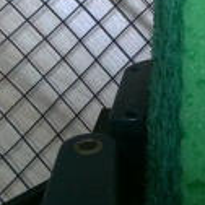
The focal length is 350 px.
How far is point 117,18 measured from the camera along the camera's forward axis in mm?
179

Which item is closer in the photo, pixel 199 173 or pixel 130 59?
pixel 199 173

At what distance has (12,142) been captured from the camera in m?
0.181

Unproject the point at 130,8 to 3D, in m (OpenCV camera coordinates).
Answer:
(0.015, -0.048, 0.178)

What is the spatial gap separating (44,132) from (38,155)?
0.43 inches

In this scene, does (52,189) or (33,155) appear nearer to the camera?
(52,189)

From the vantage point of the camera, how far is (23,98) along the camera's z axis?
0.182m

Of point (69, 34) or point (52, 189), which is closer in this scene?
point (52, 189)

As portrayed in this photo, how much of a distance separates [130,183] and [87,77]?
0.104m

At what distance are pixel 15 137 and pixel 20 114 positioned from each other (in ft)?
0.036

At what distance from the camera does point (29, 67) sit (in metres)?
0.182

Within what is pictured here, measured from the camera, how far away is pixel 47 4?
18.3 centimetres

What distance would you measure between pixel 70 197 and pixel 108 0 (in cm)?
13.6

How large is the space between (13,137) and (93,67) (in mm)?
50

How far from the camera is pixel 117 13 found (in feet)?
0.586

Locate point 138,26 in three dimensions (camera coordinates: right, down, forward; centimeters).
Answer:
(1.9, -3.8, 17.7)

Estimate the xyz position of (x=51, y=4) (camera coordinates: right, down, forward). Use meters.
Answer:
(-0.025, -0.050, 0.183)

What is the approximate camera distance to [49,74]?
181mm

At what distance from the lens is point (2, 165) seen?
0.181 metres

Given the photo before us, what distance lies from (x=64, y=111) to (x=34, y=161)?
27mm

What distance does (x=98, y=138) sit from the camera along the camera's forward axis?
0.078m
